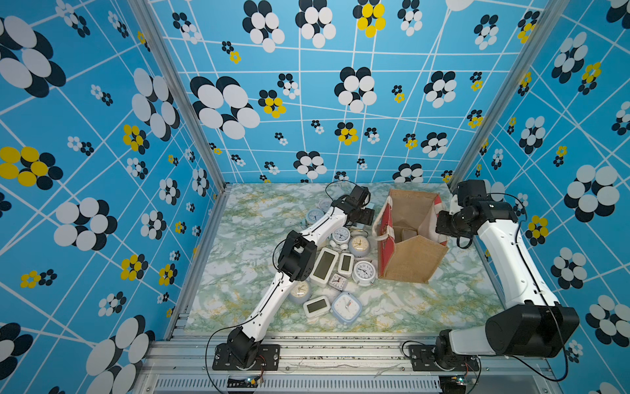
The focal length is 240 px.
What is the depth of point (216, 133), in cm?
104.0
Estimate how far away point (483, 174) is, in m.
1.04
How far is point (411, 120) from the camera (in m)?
1.00
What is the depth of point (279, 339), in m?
0.81
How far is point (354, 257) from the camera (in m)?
0.95
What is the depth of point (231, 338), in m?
0.67
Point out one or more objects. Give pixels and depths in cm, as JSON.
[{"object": "small clear square clock", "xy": [338, 281], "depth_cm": 88.8}, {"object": "small white digital clock", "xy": [345, 265], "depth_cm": 92.5}, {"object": "white twin-bell alarm clock", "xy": [363, 273], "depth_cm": 89.4}, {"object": "lowest white digital clock", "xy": [319, 306], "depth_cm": 83.0}, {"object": "grey round beige-face clock", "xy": [359, 243], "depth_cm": 96.7}]
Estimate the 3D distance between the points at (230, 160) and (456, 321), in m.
1.14
